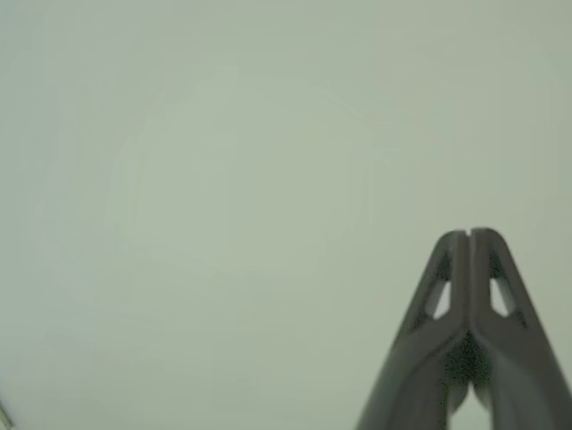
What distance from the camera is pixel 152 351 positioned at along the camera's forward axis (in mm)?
810

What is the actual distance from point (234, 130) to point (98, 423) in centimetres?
51.6

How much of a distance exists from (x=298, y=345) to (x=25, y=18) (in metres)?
0.471

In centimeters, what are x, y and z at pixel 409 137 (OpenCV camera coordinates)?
(13.3, -8.5, 59.8)

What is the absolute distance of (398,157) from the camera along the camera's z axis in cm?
61.1

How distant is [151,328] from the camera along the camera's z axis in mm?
790

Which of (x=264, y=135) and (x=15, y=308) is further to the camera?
(x=15, y=308)

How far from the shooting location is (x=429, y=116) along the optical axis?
0.582 m

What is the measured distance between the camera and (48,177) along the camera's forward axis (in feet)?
2.314

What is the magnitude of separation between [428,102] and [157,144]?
29.4 centimetres

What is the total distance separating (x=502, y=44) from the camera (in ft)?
1.734

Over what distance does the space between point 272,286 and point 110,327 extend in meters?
0.221

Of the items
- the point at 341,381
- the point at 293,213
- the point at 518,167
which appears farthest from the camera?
the point at 341,381

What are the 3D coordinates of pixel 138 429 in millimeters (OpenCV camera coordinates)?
(-202, 307, 893)

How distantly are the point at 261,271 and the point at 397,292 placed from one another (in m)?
0.168

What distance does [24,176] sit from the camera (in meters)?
0.710

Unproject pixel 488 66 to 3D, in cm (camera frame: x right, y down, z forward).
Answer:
(20.5, -15.5, 54.2)

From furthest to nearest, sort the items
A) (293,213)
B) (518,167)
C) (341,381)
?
(341,381) → (293,213) → (518,167)

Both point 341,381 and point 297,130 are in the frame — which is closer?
point 297,130

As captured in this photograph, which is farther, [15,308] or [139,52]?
[15,308]

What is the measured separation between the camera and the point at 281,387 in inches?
31.71

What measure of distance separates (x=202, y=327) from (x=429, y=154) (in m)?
0.374

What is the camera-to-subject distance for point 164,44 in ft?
1.963
